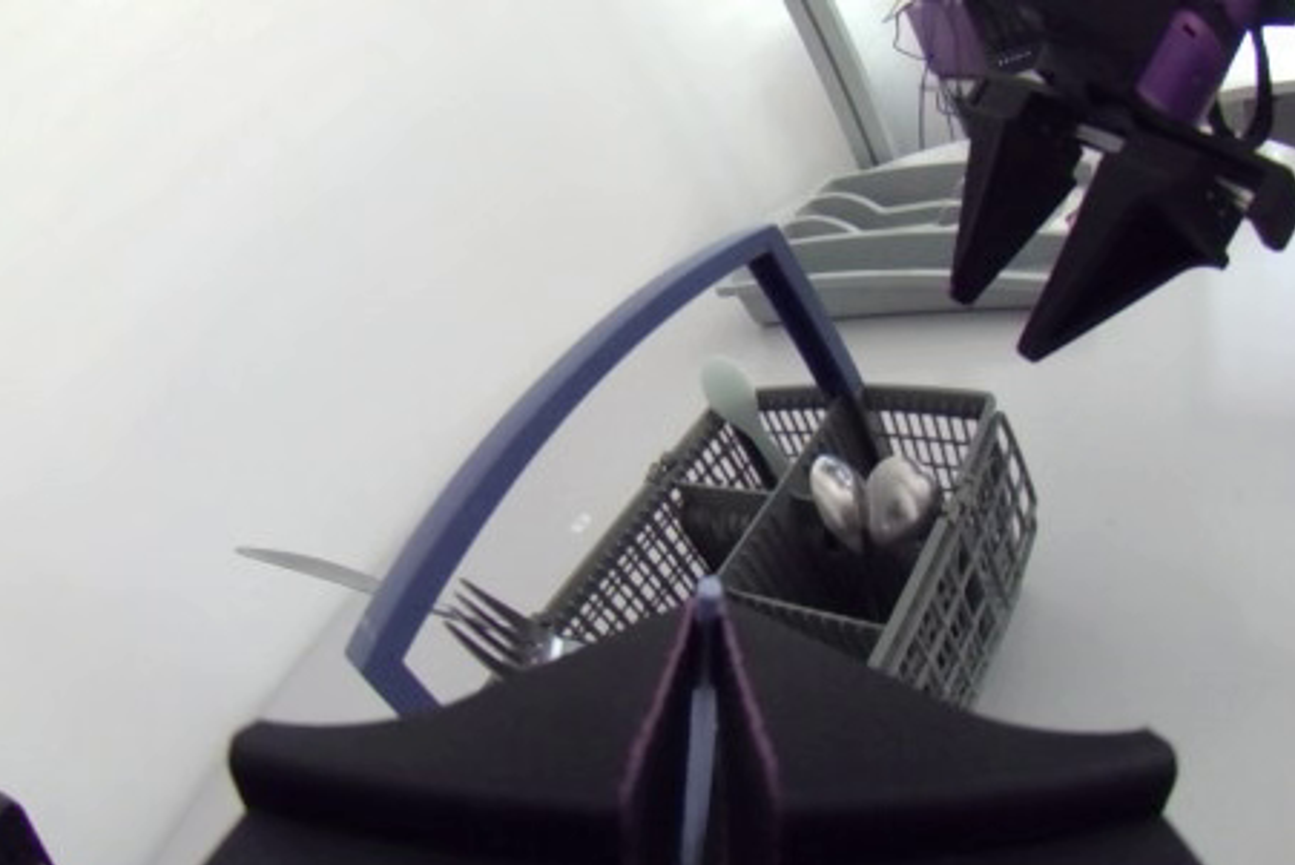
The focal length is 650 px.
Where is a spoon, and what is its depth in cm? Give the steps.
Location: (837, 489)
Endpoints: (832, 454), (843, 545)
Apparent size = √((843 - 832)² + (545 - 454)²) = 92 px
True size ≈ 3.2 cm
Depth = focal length × true size / apparent size = 650 × 3.2 / 92 = 22.6 cm
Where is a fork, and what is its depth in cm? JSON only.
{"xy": [506, 636], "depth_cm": 19.5}
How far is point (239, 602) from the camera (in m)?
0.55
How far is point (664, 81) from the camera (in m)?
0.92
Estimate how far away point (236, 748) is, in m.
0.04
